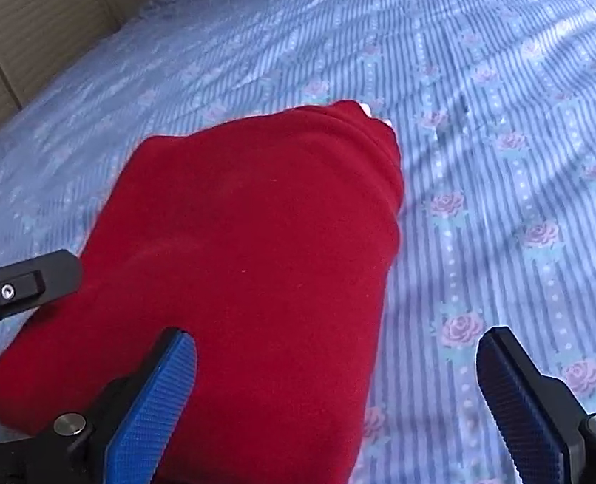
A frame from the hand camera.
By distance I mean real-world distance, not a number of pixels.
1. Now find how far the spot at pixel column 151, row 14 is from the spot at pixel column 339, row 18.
Approx. 89.4 centimeters
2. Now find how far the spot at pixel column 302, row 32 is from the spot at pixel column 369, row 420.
Approx. 45.8 centimeters
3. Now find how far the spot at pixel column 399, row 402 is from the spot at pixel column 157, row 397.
Approx. 13.9 centimeters
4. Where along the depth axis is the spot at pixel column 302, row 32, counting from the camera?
Approx. 51.0 centimeters
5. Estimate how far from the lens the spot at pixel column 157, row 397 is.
Approx. 9.3 centimeters
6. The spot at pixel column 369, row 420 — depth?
Approx. 20.1 centimeters
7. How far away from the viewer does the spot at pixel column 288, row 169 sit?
Approx. 20.1 centimeters
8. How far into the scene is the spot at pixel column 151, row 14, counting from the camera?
Approx. 115.8 centimeters
